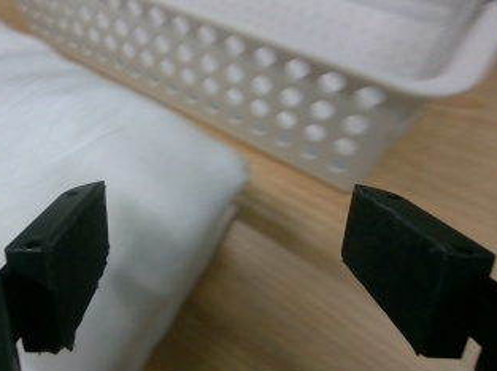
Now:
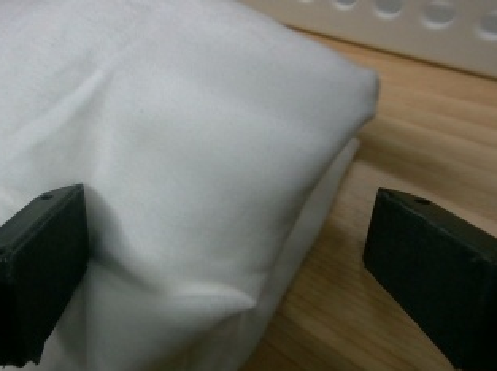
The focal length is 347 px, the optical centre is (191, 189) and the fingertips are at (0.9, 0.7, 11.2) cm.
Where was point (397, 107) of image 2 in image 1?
[263, 187]
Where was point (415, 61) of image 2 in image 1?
[275, 159]
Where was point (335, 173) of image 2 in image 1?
[222, 224]
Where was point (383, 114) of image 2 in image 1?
[254, 191]
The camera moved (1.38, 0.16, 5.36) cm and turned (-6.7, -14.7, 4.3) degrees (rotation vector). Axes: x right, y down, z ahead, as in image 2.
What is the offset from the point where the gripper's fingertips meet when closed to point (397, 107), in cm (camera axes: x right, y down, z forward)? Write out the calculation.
Match in image 1: (263, 187)
Lens distortion: small
With the camera's turn undone = (263, 187) rotated by (6.7, 14.7, -4.3) degrees = (363, 134)
Parallax in x = 363 - 397 = -34 px
Pixels from centre = 363 - 191 = 172 px
Depth = (focal length · move right - pixels from centre · move ahead) / parallax = (347 · 1.38 - 172 · 5.36) / (-34) = (478.86 - 921.92) / (-34) = -443.06 / (-34) = 13.0 cm
Right of the camera = (x - centre x) · depth / focal length = (397 - 191) · 13.0 / 347 = 7.7 cm
Down from the camera = (y - centre y) · depth / focal length = (107 - 189) · 13.0 / 347 = -3.1 cm
From the fingertips = (right, down, depth) - fingertips = (7.7, -3.1, 13.0) - (0.9, 0.7, 11.2) = (6.8, -3.8, 1.8) cm
Is that point where the fingertips would close? no
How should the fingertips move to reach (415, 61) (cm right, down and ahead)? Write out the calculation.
Match in image 1: (275, 159)
Lens distortion: small
With the camera's turn undone = (275, 159) rotated by (6.7, 14.7, -4.3) degrees = (376, 101)
Parallax in y = 101 - 61 = 40 px
Pixels from centre = 101 - 189 = -88 px
Depth = (focal length · move down - pixels from centre · move ahead) / parallax = (347 · 0.16 - (-88) · 5.36) / 40 = (55.52 - (-471.68)) / 40 = 527.2 / 40 = 13.2 cm
Right of the camera ≈ 8.6 cm
Down from the camera ≈ -5.0 cm
From the fingertips = (right, down, depth) - fingertips = (8.6, -5.0, 13.2) - (0.9, 0.7, 11.2) = (7.7, -5.7, 2.0) cm
Is that point where the fingertips would close? no
